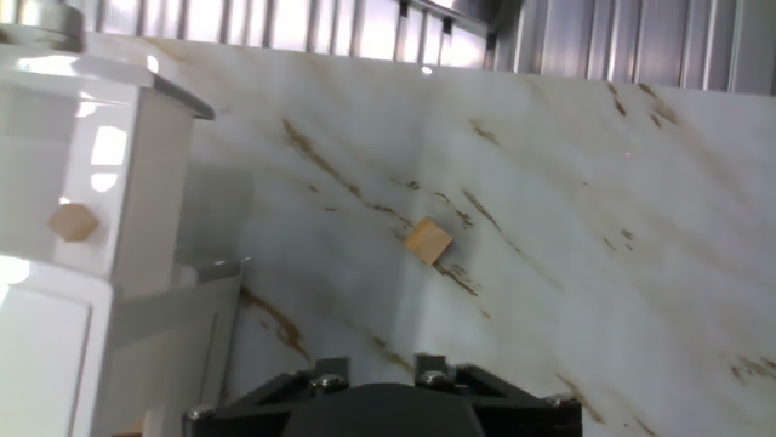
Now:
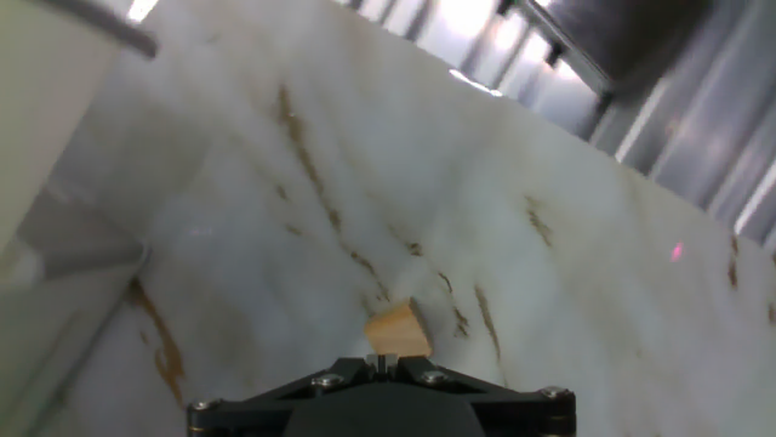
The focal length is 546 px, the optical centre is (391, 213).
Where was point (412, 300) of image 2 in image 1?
[427, 217]
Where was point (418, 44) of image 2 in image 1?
[360, 55]
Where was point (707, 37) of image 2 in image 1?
out of view
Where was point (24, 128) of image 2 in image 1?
[167, 179]
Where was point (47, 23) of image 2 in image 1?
[165, 112]
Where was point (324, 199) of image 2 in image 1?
[342, 180]
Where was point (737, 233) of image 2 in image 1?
[610, 80]
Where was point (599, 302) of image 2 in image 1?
[546, 166]
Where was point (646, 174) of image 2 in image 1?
[538, 72]
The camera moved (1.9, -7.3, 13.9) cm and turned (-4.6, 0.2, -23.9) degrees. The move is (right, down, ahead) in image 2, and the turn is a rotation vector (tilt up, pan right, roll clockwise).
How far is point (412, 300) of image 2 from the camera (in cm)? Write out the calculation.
Match in image 1: (427, 217)
Lens distortion: small
Corrected for the turn = (427, 217) rotated by (4.6, -0.2, 23.9) degrees = (430, 188)
Parallax in y = 188 - 300 = -112 px
Pixels from centre = 188 - 213 = -25 px
Depth = (focal length * move down - pixels from centre * move ahead) / parallax = (546 * (-7.3) - (-25) * 13.9) / (-112) = (-3985.8 - (-347.5)) / (-112) = -3638.3 / (-112) = 32.5 cm
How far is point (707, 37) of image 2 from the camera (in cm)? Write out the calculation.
Match in image 1: out of view, so can't triangulate
Depth: about 32.0 cm
